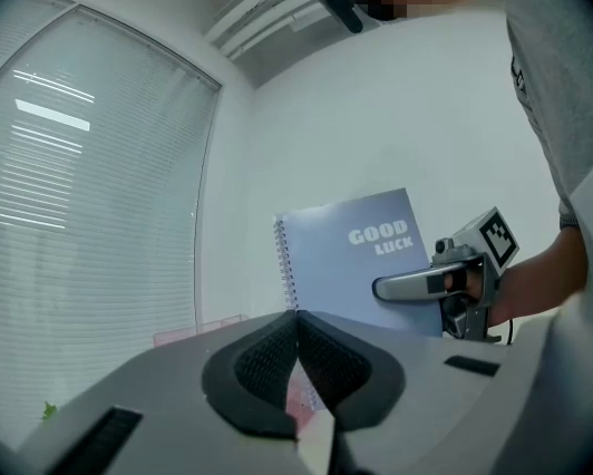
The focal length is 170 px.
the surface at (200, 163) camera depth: 69.9 centimetres
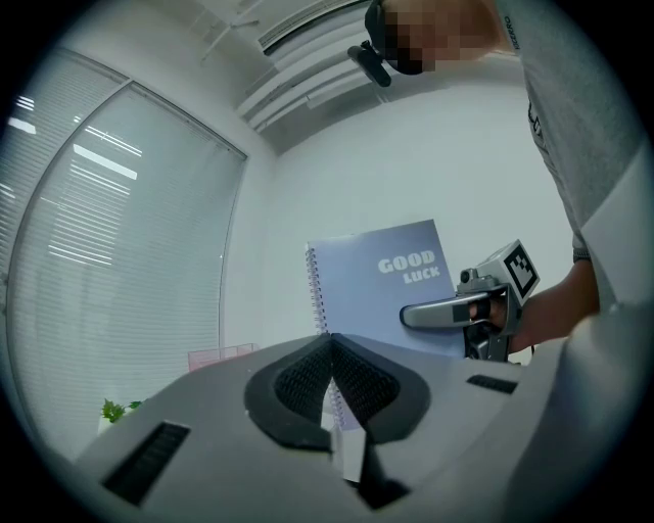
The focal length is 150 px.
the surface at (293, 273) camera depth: 91.8 centimetres
